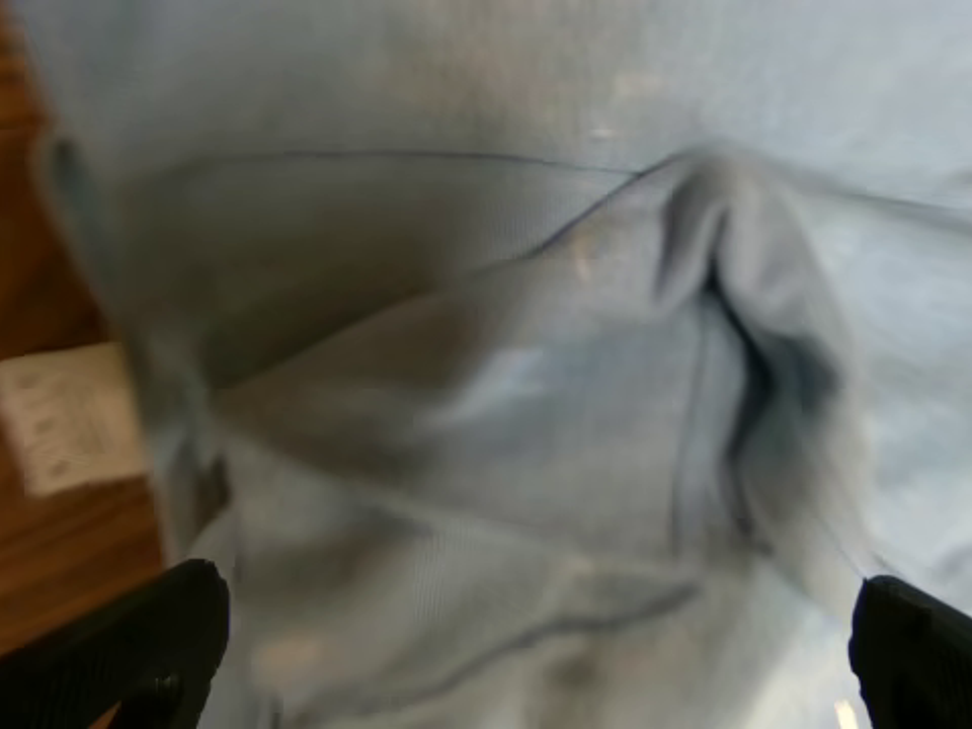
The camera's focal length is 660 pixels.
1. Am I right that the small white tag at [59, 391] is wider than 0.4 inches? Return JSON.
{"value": true}
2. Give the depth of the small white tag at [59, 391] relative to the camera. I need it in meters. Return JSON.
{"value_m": 0.12}
